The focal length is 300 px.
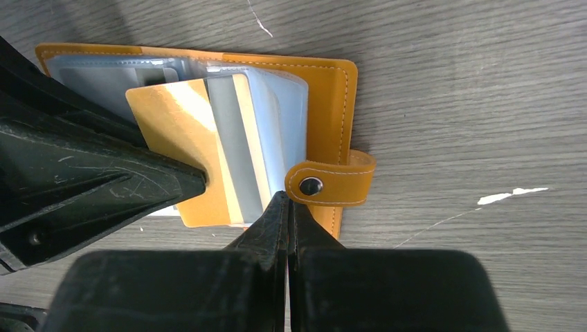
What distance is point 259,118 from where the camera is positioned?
0.430ft

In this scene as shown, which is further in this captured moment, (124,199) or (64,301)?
(124,199)

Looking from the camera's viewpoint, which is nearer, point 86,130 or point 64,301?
point 64,301

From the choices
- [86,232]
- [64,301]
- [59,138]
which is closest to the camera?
[64,301]

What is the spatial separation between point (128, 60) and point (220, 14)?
48 millimetres

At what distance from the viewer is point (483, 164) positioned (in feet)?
0.424

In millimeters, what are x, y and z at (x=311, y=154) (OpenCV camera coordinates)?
(7, -6, 140)

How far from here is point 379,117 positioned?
130 mm

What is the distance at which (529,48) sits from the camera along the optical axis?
0.342 ft

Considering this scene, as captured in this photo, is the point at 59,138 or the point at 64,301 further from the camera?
the point at 59,138

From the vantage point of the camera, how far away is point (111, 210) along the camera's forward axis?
5.39 inches

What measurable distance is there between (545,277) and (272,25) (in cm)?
18.0

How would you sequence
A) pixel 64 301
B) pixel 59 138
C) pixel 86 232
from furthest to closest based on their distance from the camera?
pixel 86 232 → pixel 59 138 → pixel 64 301

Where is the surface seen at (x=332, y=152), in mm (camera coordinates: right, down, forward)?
(17, -7, 137)

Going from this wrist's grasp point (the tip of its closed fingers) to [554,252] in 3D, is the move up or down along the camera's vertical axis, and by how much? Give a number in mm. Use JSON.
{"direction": "down", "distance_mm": 24}

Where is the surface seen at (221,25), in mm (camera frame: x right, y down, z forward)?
(-31, -61, 128)

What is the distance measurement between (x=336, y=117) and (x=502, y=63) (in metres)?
0.064

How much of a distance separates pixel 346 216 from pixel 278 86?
0.264 feet

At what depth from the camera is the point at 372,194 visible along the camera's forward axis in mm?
152

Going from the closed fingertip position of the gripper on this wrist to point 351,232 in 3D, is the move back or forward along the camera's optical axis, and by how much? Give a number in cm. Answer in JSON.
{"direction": "forward", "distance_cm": 1.9}

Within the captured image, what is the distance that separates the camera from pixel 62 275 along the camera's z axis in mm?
294

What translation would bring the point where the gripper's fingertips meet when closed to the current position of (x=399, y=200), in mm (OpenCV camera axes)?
(55, 0, 0)

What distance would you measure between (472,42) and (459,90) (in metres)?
0.018

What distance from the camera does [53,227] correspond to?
0.130 metres

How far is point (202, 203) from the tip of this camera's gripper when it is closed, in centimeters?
4.9

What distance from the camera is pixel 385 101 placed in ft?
0.415

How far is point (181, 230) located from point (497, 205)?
0.189 meters
